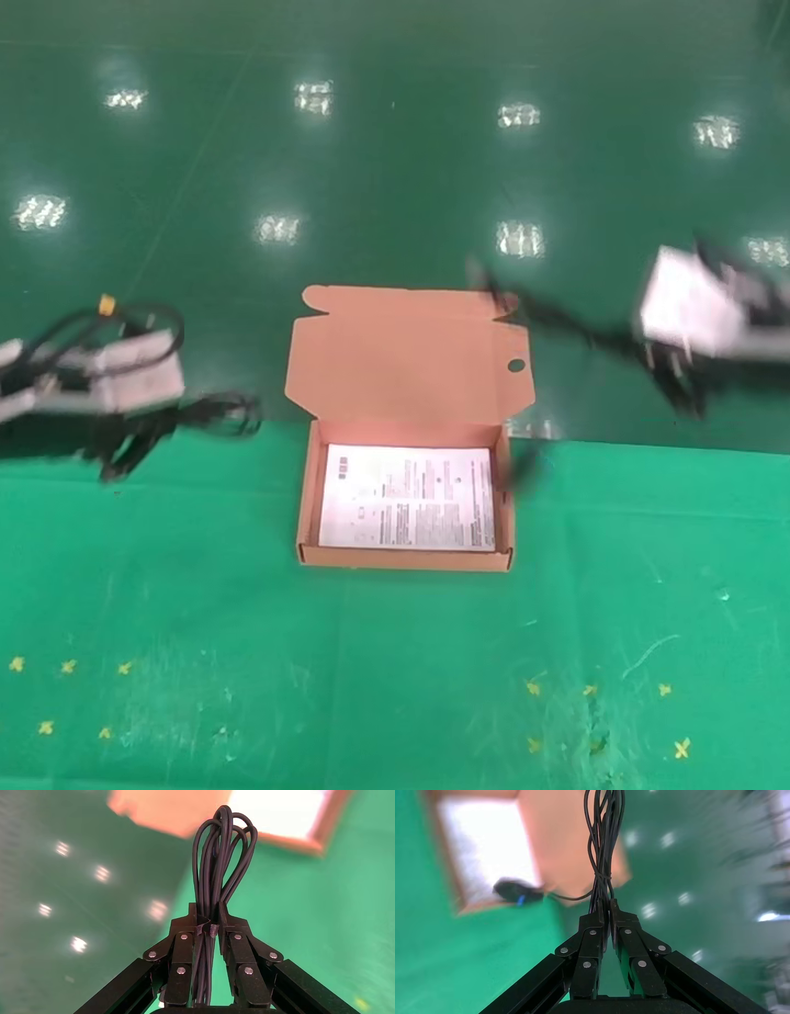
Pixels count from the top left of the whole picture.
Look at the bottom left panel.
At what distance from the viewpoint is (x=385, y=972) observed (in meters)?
0.275

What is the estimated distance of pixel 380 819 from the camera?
280 millimetres

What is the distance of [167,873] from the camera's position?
43.7cm

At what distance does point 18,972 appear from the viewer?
629 mm

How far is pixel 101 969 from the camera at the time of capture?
50.9 centimetres

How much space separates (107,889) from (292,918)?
0.407m

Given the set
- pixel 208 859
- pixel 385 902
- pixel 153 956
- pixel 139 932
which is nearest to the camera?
pixel 153 956

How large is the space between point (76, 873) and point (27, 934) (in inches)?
10.66

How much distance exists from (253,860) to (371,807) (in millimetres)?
167

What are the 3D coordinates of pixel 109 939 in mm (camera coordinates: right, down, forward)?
(-210, 89, 502)

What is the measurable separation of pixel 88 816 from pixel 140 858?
0.199 m

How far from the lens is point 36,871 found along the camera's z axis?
622mm

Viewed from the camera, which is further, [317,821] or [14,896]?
[14,896]

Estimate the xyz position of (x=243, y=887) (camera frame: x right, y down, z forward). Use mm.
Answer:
(79, -24, 370)

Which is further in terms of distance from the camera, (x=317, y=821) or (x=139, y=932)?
(x=139, y=932)

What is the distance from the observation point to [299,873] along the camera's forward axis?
32.8 cm

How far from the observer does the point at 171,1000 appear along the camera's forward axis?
80 mm
